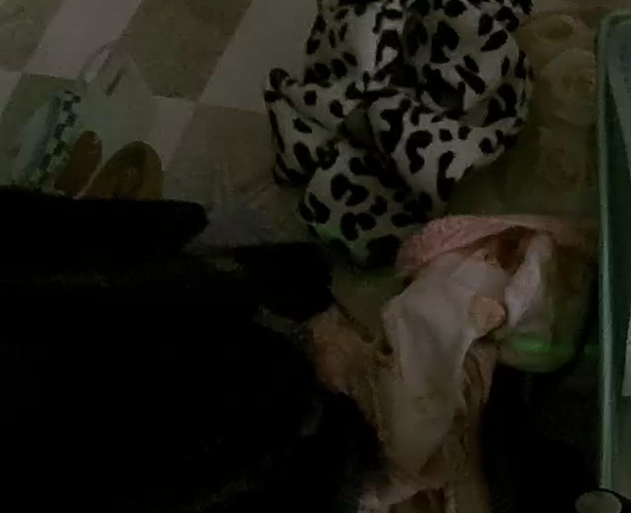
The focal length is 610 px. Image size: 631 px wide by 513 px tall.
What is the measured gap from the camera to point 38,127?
0.232m

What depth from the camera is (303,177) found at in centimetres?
14.6

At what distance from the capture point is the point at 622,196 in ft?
0.326

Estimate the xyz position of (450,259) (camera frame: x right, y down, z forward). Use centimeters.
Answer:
(2.6, 0.1, 11.4)

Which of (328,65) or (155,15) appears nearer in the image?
(328,65)

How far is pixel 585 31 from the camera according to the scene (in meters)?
0.141

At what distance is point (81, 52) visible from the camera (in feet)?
0.769

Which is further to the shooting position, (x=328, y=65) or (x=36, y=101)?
(x=36, y=101)

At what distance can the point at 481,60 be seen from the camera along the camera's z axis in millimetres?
126

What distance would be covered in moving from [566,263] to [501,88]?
44mm

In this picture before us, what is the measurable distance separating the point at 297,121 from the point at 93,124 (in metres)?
0.110

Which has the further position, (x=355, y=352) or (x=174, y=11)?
(x=174, y=11)

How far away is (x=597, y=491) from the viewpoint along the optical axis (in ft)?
0.250

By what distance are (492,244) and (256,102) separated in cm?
9.8

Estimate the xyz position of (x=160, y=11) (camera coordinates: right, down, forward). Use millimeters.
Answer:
(-64, -95, 220)

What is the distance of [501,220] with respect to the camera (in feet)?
0.372

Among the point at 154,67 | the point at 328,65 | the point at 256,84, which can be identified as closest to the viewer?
the point at 328,65

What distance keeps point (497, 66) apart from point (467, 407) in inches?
2.93

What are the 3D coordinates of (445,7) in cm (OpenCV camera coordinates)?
(2.8, -5.6, 12.6)

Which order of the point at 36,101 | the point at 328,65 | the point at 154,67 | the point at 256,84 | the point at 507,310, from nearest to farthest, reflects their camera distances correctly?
the point at 507,310, the point at 328,65, the point at 256,84, the point at 154,67, the point at 36,101

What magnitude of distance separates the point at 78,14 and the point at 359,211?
0.190 metres

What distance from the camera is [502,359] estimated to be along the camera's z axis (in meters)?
0.113

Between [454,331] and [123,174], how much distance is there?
0.445ft
